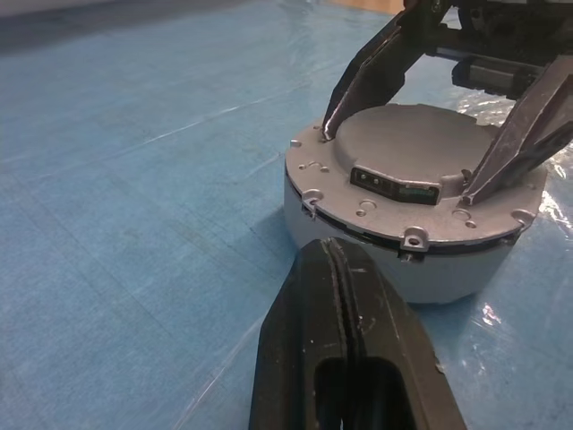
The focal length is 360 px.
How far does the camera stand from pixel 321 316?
6.3cm

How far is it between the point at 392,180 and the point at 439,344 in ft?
0.19

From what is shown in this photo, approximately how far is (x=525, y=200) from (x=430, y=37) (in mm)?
86

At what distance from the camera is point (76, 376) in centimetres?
11.1

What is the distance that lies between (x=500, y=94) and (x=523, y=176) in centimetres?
4.9

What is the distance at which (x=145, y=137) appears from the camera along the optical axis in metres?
0.23

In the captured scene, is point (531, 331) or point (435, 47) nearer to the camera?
point (531, 331)

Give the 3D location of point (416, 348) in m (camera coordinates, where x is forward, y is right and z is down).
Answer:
(0.061, 0.023, 0.023)

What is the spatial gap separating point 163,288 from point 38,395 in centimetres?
5.0

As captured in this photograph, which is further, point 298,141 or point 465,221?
point 298,141

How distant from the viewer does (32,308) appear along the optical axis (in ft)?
0.43

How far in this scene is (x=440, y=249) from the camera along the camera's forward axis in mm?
102

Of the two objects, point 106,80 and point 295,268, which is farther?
point 106,80

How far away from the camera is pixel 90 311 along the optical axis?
129mm

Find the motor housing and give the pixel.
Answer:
(394, 265)

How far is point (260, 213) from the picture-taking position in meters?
0.17

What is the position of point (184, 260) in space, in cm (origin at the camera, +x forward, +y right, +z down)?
(14.7, -4.2, 1.8)

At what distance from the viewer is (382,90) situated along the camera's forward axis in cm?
15.1
